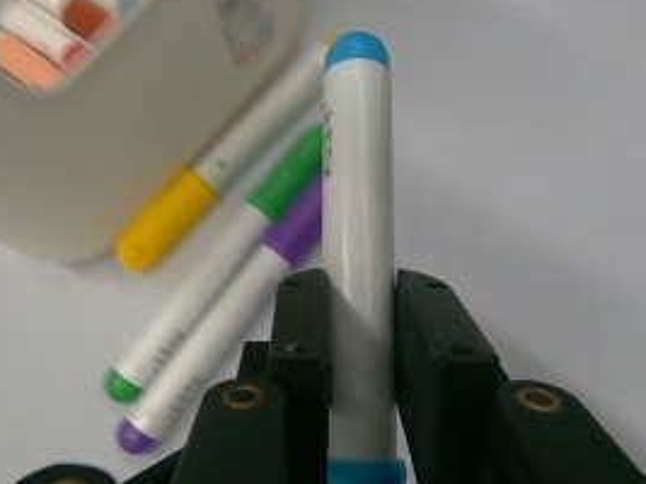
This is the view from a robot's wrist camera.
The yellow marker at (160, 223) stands 0.6 in high.
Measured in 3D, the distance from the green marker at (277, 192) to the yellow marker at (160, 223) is 1.9 in.
